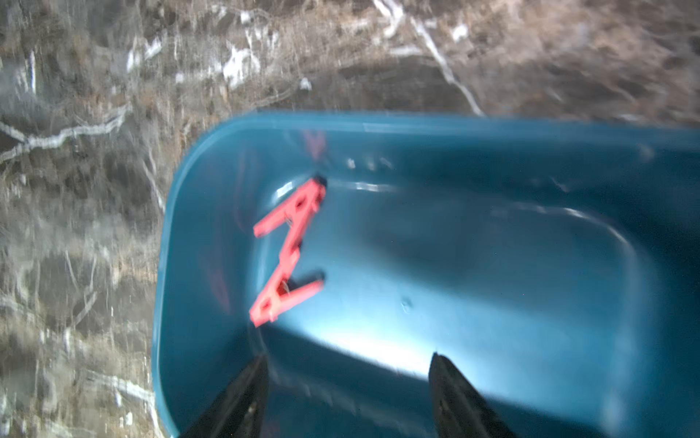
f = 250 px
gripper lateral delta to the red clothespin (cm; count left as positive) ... +3.4
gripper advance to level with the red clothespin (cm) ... 8.4
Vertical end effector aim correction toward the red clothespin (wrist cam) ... up
